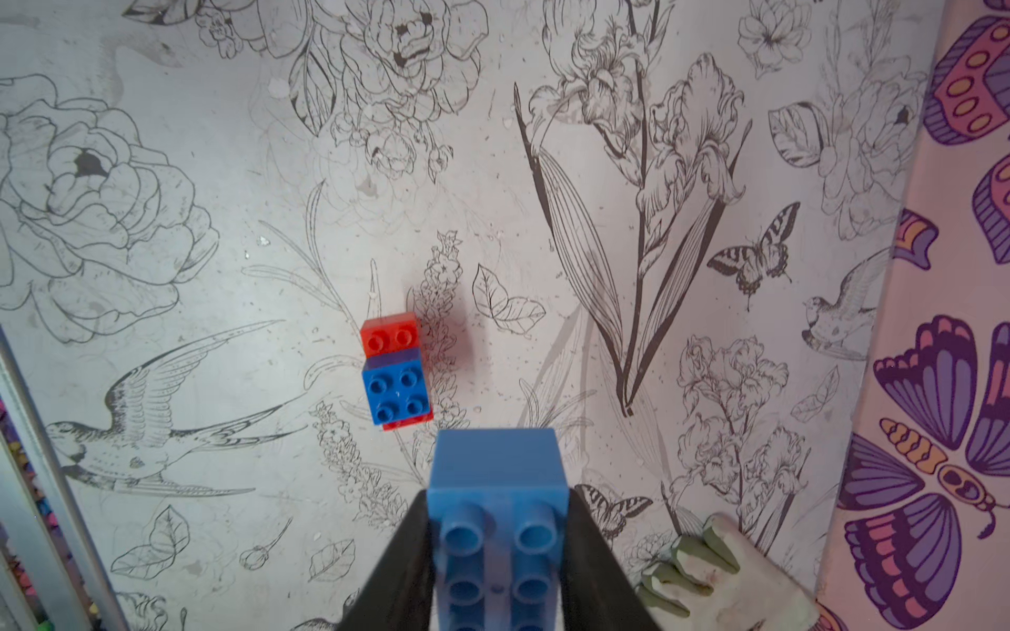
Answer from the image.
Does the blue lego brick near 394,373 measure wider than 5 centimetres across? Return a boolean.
false
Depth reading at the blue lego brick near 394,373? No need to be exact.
About 19 centimetres.
